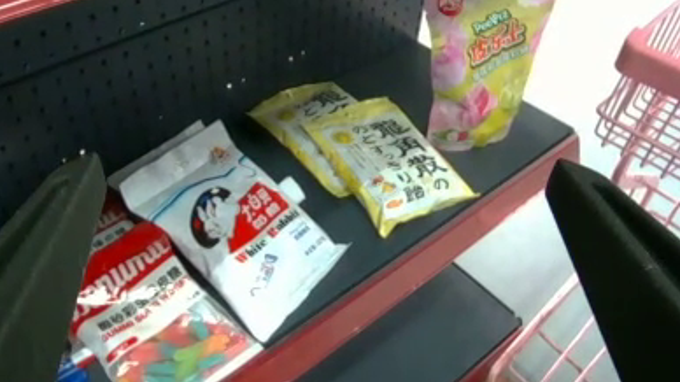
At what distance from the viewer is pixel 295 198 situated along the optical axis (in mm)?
622

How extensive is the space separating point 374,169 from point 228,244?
0.642 ft

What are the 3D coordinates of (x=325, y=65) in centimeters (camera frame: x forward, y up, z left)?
(79.9, 17.2, 2.2)

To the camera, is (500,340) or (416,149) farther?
(500,340)

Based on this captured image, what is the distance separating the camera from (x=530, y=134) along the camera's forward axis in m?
0.75

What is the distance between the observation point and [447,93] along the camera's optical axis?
0.67 m

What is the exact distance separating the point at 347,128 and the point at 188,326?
31.5 cm

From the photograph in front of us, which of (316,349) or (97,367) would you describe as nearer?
(97,367)

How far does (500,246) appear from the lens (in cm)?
115.4

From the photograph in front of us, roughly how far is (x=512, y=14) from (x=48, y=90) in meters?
0.50

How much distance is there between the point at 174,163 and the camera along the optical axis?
23.23 inches

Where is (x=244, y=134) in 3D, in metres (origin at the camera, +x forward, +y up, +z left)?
(0.718, 0.071, 0.121)

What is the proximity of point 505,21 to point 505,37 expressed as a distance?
17 mm

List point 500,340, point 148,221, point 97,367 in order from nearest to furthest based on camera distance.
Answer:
point 97,367 < point 148,221 < point 500,340

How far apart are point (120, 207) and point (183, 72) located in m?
0.17

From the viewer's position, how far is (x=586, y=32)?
2067 millimetres

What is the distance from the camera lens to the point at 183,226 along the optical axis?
0.55 meters

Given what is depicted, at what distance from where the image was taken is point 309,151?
68.0 cm

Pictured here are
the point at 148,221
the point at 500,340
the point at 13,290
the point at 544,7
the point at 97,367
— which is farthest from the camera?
the point at 500,340

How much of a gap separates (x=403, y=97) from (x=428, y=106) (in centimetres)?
3.6

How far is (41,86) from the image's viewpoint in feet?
1.76

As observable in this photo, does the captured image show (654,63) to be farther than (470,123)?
No

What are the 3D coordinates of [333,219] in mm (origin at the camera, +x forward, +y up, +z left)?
(624, -32, 8)
